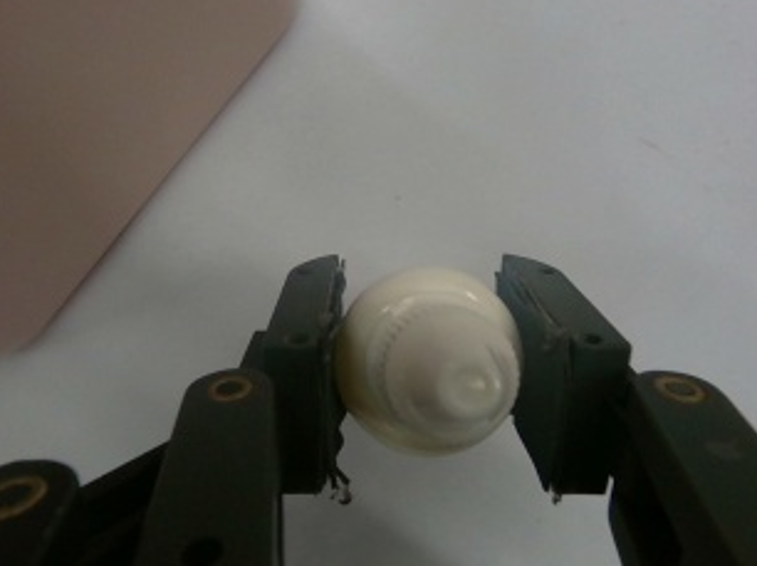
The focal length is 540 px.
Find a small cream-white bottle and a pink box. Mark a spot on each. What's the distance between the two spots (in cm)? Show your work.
Small cream-white bottle: pixel (429, 357), depth ≈ 7.8 cm
Pink box: pixel (25, 132), depth ≈ 9.4 cm
Gap across the image ≈ 7.9 cm
Depth gap = 9.4 - 7.8 = 1.6 cm
Straight-line distance = √(gap across the image² + depth gap²) = √(7.9² + 1.6²) = 8.1 cm
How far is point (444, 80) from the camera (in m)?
0.16
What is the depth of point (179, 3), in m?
0.11
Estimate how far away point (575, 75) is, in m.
0.16
